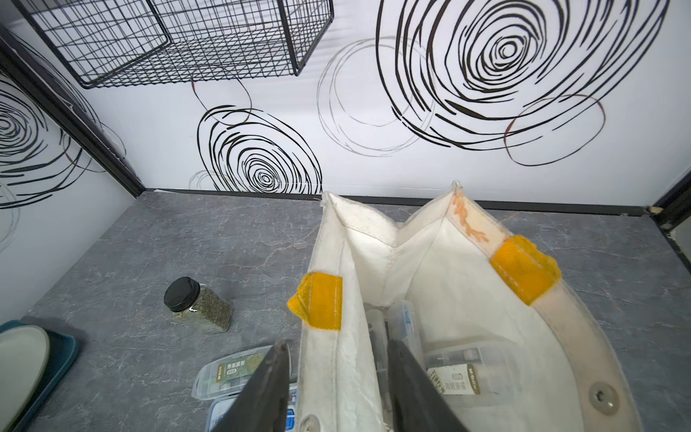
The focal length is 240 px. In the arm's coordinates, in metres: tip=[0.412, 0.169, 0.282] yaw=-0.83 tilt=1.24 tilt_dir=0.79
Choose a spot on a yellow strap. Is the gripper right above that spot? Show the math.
Yellow strap: at (315, 303)
Spot straight below the gripper: (361, 403)
Offset right in the image: about -0.029 m
Offset up in the image: about 0.052 m
Image right, in the arm's axes = (cos(yaw), sin(yaw)) = (cos(-0.83), sin(-0.83)) = (0.675, -0.738)
Image up, in the arm's axes = (-sin(yaw), cos(yaw)) = (0.738, 0.675)
Move = offset right * image right + offset up * image up = -0.029 * (0.675, -0.738) + 0.052 * (0.738, 0.675) = (0.019, 0.057) m
New position = tip + move = (0.412, 0.169) + (0.019, 0.057) = (0.431, 0.226) m
Length of the move = sqrt(0.019^2 + 0.057^2) = 0.060 m
Lined up (within 0.02 m)? 0.060 >= 0.02, so no
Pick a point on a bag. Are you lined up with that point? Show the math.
Bag: at (483, 287)
Spot straight below the gripper: (361, 403)
Offset right in the image: about 0.117 m
Offset up in the image: about 0.082 m
Image right, in the arm's axes = (cos(yaw), sin(yaw)) = (cos(-0.83), sin(-0.83)) = (0.675, -0.738)
Image up, in the arm's axes = (-sin(yaw), cos(yaw)) = (0.738, 0.675)
Move = offset right * image right + offset up * image up = 0.117 * (0.675, -0.738) + 0.082 * (0.738, 0.675) = (0.139, -0.031) m
New position = tip + move = (0.412, 0.169) + (0.139, -0.031) = (0.551, 0.138) m
Length of the move = sqrt(0.139^2 + (-0.031)^2) = 0.142 m
Lined up (within 0.02 m)? 0.142 >= 0.02, so no
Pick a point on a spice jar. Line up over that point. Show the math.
Spice jar: at (200, 309)
Spot straight below the gripper: (361, 403)
Offset right in the image: about -0.225 m
Offset up in the image: about 0.115 m
Image right, in the arm's axes = (cos(yaw), sin(yaw)) = (cos(-0.83), sin(-0.83)) = (0.675, -0.738)
Image up, in the arm's axes = (-sin(yaw), cos(yaw)) = (0.738, 0.675)
Move = offset right * image right + offset up * image up = -0.225 * (0.675, -0.738) + 0.115 * (0.738, 0.675) = (-0.067, 0.244) m
New position = tip + move = (0.412, 0.169) + (-0.067, 0.244) = (0.345, 0.413) m
Length of the move = sqrt((-0.067)^2 + 0.244^2) = 0.253 m
Already lined up (within 0.02 m)? 0.253 >= 0.02, so no
